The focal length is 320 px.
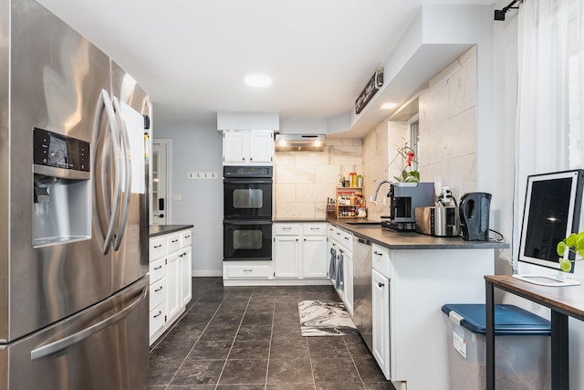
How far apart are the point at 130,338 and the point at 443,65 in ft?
8.62

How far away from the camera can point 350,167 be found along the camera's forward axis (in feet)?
16.7

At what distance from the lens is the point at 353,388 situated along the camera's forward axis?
1.97 meters

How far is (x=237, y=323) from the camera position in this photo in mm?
3037

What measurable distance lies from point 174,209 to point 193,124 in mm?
1369

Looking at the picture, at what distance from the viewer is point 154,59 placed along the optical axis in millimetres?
2791

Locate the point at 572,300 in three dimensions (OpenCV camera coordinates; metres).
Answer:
(0.88, 0.33, 1.01)

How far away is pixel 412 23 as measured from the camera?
2.19m

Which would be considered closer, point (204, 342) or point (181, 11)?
point (181, 11)

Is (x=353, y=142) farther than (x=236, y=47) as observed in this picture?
Yes

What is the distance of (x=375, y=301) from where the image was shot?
2.13m

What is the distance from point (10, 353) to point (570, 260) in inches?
72.8

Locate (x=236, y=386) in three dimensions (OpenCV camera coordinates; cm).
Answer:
(-34, 118, 199)

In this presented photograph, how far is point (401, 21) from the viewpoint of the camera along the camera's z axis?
220 cm

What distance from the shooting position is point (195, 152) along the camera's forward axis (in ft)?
16.7

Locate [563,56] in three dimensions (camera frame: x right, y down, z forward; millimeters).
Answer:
(1221, -624, 1452)

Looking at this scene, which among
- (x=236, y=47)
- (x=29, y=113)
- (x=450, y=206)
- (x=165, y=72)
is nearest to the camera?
(x=29, y=113)

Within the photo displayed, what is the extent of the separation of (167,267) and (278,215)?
7.89 feet

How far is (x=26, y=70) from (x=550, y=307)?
5.82 feet

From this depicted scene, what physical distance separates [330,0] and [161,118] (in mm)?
3488

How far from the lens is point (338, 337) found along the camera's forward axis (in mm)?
2707

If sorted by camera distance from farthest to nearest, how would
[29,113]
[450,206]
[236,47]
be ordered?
1. [236,47]
2. [450,206]
3. [29,113]

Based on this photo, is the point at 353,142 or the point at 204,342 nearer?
the point at 204,342
